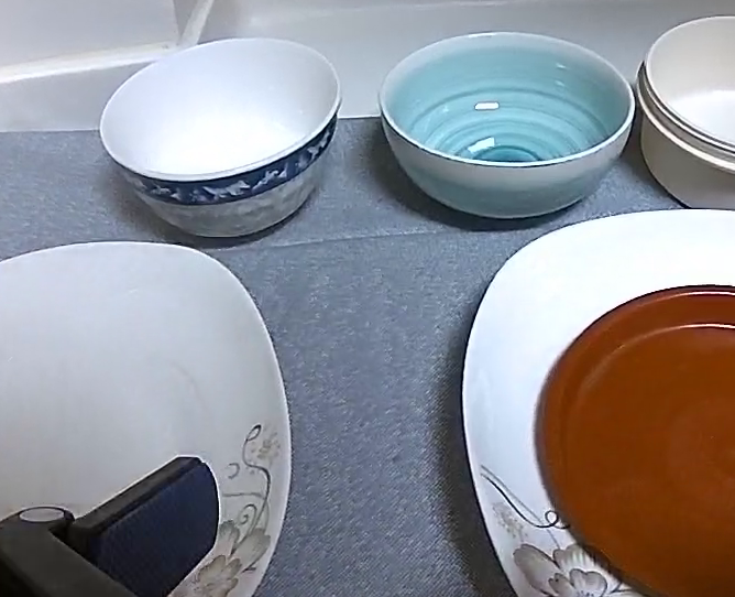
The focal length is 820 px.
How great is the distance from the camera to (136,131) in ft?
1.306

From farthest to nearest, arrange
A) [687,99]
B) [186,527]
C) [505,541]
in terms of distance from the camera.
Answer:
[687,99], [505,541], [186,527]

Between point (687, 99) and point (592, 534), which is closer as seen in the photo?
point (592, 534)

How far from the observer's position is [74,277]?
360 mm

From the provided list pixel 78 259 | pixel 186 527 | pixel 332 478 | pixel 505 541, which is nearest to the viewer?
pixel 186 527

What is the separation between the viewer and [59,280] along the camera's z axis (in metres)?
0.360

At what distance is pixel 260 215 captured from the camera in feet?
1.242

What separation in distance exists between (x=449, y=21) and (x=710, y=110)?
0.685ft

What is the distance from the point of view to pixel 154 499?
4.88 inches

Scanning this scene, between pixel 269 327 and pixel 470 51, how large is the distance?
185 millimetres

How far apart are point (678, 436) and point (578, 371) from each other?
0.154 feet

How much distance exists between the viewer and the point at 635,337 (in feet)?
1.071

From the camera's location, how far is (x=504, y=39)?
423 millimetres

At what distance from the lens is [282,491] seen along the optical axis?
0.270 metres

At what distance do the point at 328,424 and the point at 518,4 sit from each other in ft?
1.243

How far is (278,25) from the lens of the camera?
1.888ft

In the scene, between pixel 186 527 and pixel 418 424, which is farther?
pixel 418 424

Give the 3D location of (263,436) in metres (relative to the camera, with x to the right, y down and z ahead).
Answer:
(-0.039, 0.050, 0.295)

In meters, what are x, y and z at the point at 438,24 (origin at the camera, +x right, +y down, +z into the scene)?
(0.047, -0.193, 0.555)

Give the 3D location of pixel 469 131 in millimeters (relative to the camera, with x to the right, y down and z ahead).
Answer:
(53, -89, 428)

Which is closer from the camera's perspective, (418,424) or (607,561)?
(607,561)

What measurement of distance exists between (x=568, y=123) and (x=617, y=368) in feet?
0.513

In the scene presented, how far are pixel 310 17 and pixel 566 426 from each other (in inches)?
15.57
